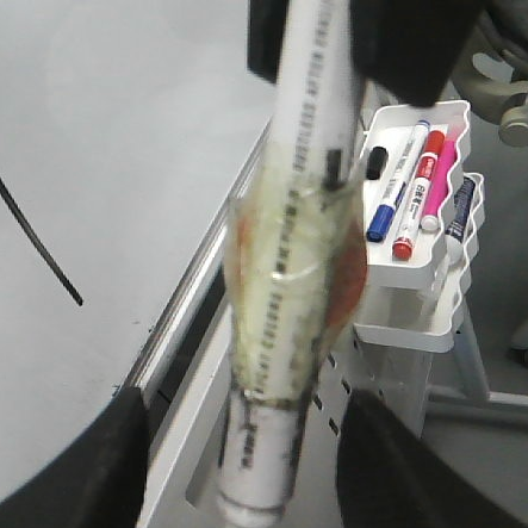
**Measure the gap from the fingertips to the marker seen at (393, 193). Report lengths in cm.**
41.3

